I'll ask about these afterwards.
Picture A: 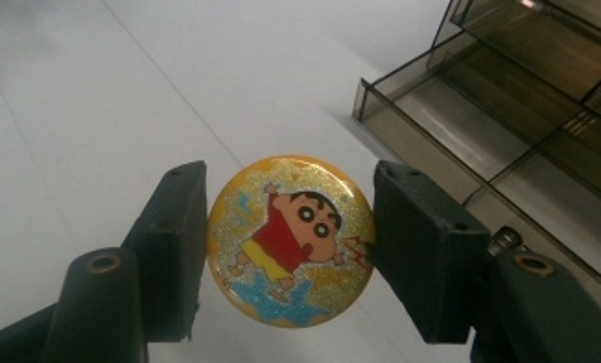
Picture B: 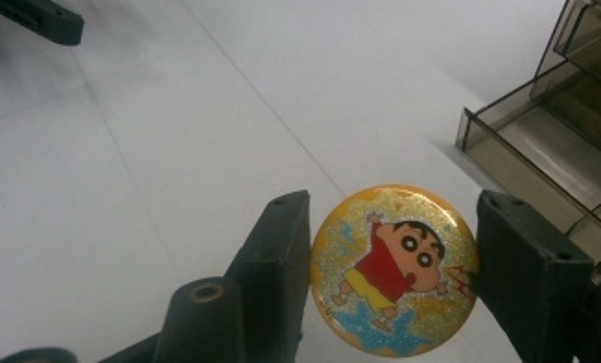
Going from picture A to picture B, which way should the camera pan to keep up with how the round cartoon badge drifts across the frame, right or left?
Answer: Right
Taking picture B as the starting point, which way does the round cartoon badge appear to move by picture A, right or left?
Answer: Left
